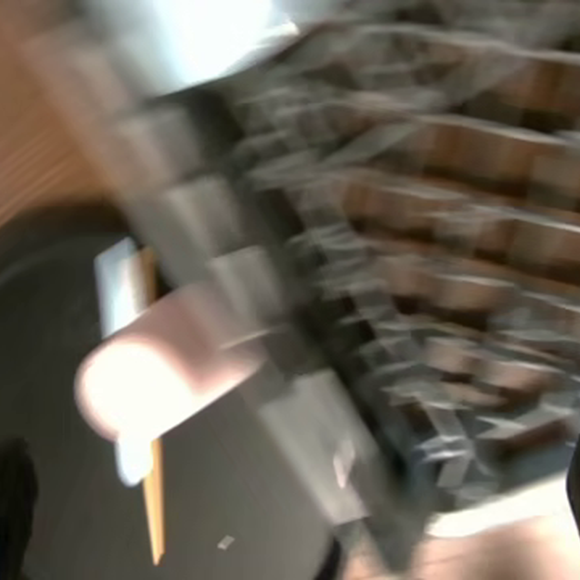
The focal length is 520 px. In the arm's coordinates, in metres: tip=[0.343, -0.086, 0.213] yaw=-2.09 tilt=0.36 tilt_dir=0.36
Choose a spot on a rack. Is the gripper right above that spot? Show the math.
Rack: pixel (485, 242)
Going straight down, the gripper lands at: (411, 277)
Gap right in the picture ≈ 0.039 m
Gap up in the picture ≈ 0.021 m
Picture right, in the arm's axes = (cos(yaw), sin(yaw)) = (cos(-2.09), sin(-2.09)) = (-0.496, -0.868)
Picture up, in the arm's axes = (-sin(yaw), cos(yaw)) = (0.868, -0.496)
Move = gap right × picture right + gap up × picture up = 0.039 × (-0.496, -0.868) + 0.021 × (0.868, -0.496) = (-0.001, -0.044) m
Target = tip + move = (0.343, -0.086) + (-0.001, -0.044) = (0.342, -0.130) m
Length of the move = √((-0.001)² + (-0.044)²) = 0.044 m
Lined up (within 0.02 m)? 0.044 ≥ 0.02, so no
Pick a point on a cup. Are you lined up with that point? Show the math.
Cup: pixel (171, 371)
Going straight down, the gripper lands at: (411, 277)
Gap right in the picture ≈ -0.111 m
Gap up in the picture ≈ -0.042 m
Picture right, in the arm's axes = (cos(yaw), sin(yaw)) = (cos(-2.09), sin(-2.09)) = (-0.496, -0.868)
Picture up, in the arm's axes = (-sin(yaw), cos(yaw)) = (0.868, -0.496)
Move = gap right × picture right + gap up × picture up = -0.111 × (-0.496, -0.868) + (-0.042) × (0.868, -0.496) = (0.019, 0.117) m
Target = tip + move = (0.343, -0.086) + (0.019, 0.117) = (0.362, 0.031) m
Length of the move = √(0.019² + 0.117²) = 0.119 m
Lined up (within 0.02 m)? 0.119 ≥ 0.02, so no
